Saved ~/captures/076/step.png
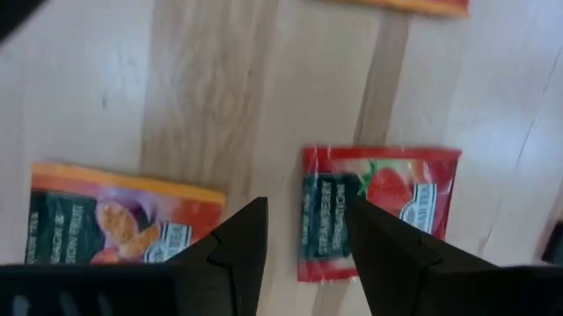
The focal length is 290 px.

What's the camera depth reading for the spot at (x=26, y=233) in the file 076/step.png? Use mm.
116 mm
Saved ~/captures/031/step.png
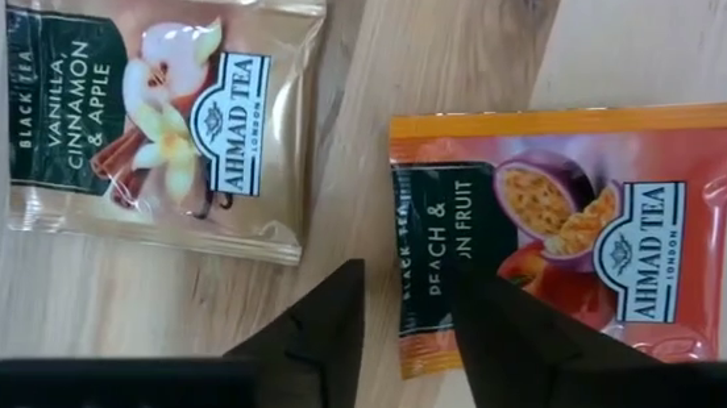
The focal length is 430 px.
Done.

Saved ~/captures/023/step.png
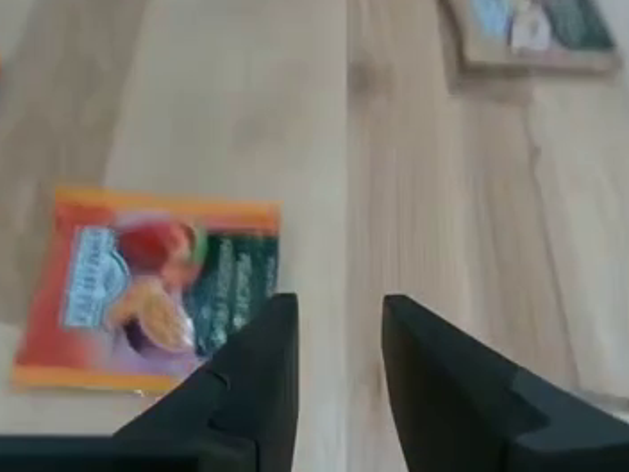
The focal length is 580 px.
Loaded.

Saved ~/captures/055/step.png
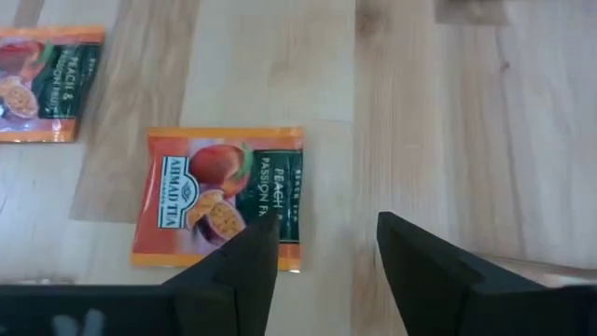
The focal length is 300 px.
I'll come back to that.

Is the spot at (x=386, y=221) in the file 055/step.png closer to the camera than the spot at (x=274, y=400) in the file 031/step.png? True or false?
False
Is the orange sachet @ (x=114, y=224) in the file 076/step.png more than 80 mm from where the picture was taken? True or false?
True
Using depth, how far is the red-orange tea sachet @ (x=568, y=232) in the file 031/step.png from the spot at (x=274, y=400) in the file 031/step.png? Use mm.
83 mm
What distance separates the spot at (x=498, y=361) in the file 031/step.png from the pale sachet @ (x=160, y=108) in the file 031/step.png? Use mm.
90 mm
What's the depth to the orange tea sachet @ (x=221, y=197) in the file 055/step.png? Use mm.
138 mm
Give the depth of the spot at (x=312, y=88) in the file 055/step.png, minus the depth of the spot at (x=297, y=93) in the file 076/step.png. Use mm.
31 mm
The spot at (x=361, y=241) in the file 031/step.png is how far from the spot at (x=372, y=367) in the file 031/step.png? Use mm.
35 mm
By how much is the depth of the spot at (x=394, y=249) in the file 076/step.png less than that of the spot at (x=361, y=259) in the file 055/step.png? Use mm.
66 mm
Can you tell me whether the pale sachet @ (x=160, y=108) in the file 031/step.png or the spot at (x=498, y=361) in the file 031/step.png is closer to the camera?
The spot at (x=498, y=361) in the file 031/step.png
